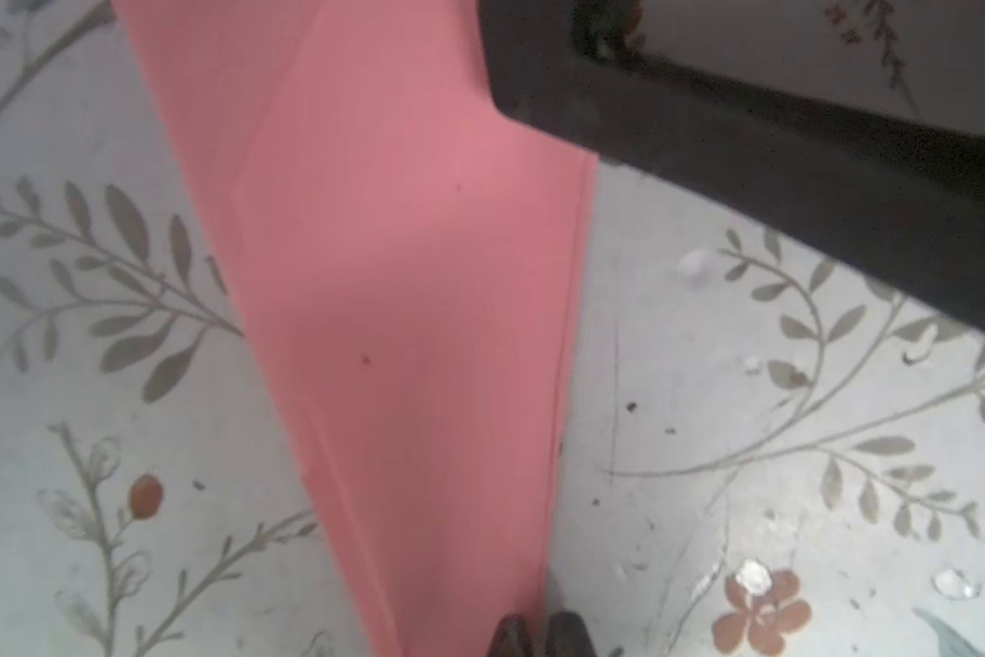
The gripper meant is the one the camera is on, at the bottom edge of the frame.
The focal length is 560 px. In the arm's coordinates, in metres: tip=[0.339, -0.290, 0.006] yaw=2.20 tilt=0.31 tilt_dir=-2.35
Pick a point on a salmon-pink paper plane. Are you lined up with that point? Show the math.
Salmon-pink paper plane: pixel (398, 218)
Where the gripper would land: (543, 632)
Offset right in the image ≈ -0.022 m
Offset up in the image ≈ 0.067 m
Image right, in the arm's axes = (cos(yaw), sin(yaw)) = (cos(2.20), sin(2.20)) = (-0.589, 0.808)
Image up, in the arm's axes = (-sin(yaw), cos(yaw)) = (-0.808, -0.589)
Move = offset right × image right + offset up × image up = -0.022 × (-0.589, 0.808) + 0.067 × (-0.808, -0.589) = (-0.041, -0.057) m
Goal = tip + move = (0.339, -0.290) + (-0.041, -0.057) = (0.298, -0.347) m
Distance to move = √((-0.041)² + (-0.057)²) = 0.070 m
Lined up (within 0.02 m)? 0.070 ≥ 0.02, so no
